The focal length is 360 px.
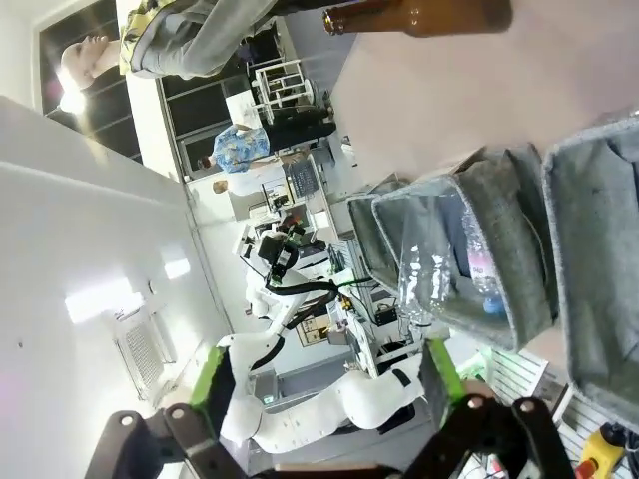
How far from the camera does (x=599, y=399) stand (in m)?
0.216

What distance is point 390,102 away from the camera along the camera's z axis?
654 millimetres

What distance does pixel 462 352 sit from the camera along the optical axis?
84.9 centimetres

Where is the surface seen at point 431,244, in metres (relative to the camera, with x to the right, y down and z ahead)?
(0.198, -0.002, 0.615)

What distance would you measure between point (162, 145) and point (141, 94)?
1014mm

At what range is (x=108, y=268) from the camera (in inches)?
103.71

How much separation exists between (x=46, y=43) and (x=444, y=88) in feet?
26.000

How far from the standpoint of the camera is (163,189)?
4703 millimetres

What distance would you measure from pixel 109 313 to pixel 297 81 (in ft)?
11.772

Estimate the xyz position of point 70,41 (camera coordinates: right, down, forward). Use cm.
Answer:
(-471.6, -386.7, 478.8)

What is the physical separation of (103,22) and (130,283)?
5425 mm

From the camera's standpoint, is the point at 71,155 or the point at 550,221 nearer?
the point at 550,221

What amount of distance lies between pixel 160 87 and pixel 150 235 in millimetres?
2995

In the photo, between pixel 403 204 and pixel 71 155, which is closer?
pixel 403 204

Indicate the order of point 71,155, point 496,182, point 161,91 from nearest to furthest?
point 496,182 < point 71,155 < point 161,91

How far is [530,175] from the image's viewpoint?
34.1 centimetres

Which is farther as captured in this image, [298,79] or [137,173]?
[298,79]

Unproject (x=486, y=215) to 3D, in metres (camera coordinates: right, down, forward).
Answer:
(0.161, -0.030, 0.320)

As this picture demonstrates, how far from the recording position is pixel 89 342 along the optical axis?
6.709 feet

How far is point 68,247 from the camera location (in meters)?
2.140

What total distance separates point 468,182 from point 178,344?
377.5 cm

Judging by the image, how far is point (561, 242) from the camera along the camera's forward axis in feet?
0.781

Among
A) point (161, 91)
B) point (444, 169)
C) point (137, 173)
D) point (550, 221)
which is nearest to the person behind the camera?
point (550, 221)
